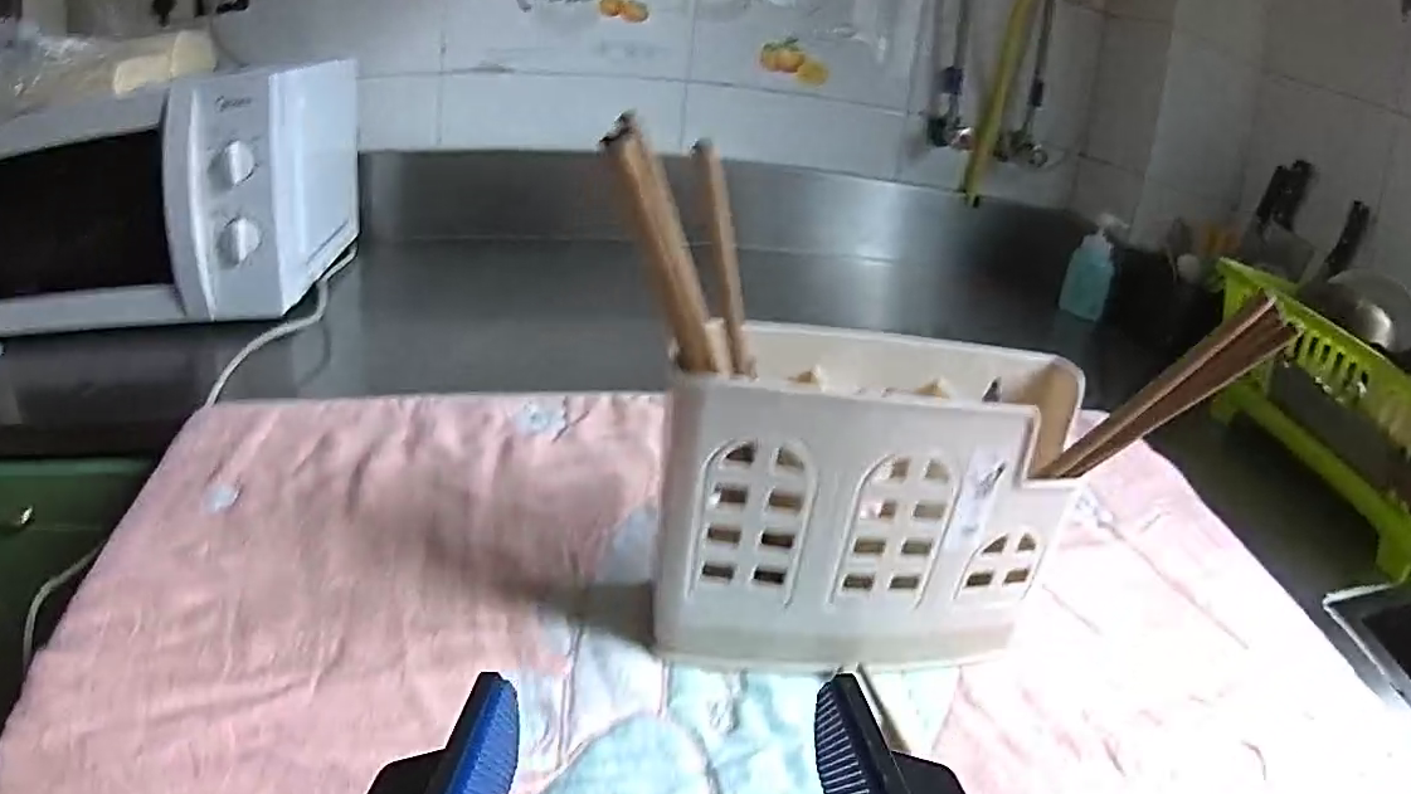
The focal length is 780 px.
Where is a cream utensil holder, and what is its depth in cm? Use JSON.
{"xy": [862, 515], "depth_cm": 30.8}
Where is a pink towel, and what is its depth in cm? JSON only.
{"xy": [309, 590], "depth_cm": 36.3}
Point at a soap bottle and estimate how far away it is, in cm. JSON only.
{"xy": [1089, 276], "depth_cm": 96.4}
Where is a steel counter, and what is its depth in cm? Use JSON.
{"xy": [510, 288], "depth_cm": 80.7}
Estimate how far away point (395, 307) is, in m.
0.733
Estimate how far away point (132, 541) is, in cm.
37.3
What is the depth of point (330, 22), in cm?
80.5
